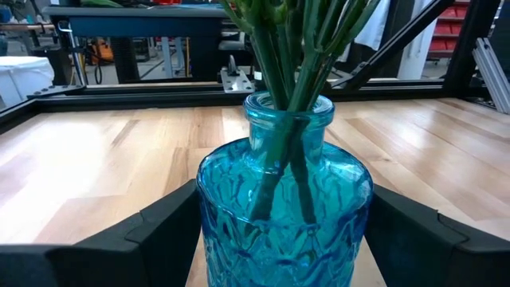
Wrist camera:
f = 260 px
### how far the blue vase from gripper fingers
3.3 cm.

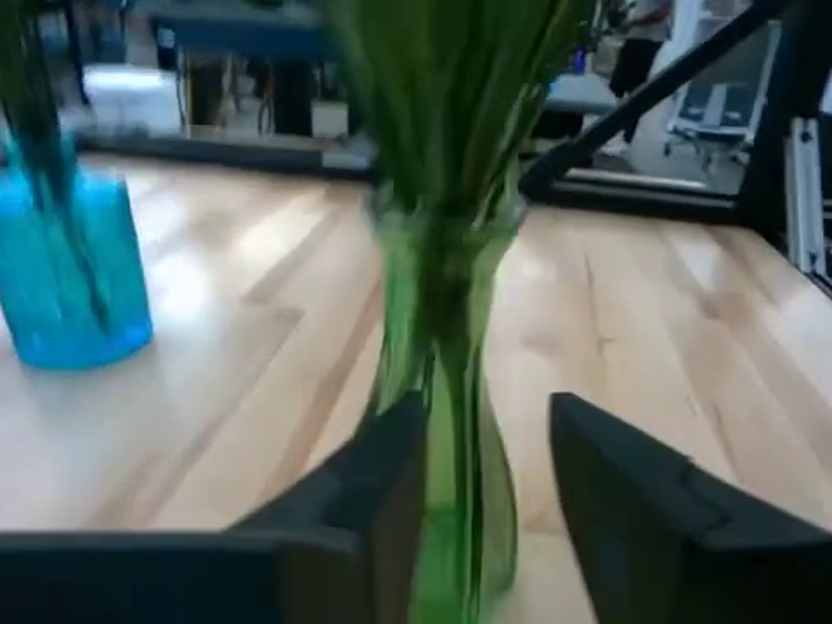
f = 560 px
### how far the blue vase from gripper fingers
23.1 cm.

